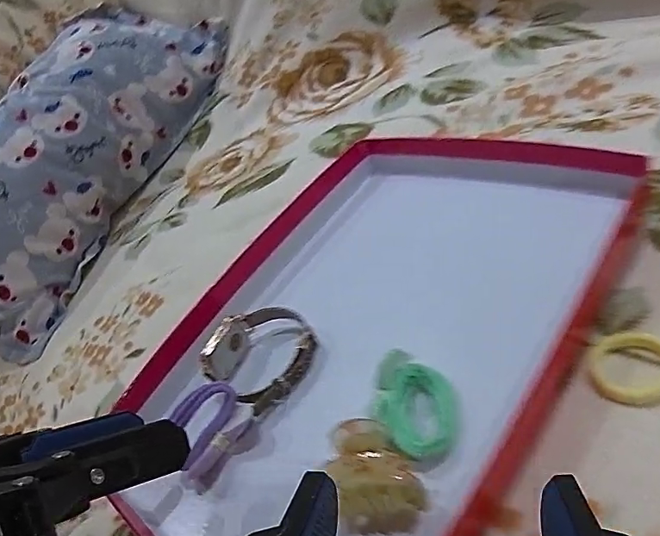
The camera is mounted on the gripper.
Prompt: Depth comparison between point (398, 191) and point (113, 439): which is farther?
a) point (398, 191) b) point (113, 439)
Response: a)

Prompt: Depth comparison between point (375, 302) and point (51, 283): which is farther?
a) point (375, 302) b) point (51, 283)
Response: b)

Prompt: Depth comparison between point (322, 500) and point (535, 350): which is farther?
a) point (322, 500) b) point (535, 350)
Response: b)

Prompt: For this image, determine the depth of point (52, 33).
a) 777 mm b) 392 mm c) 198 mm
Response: a)

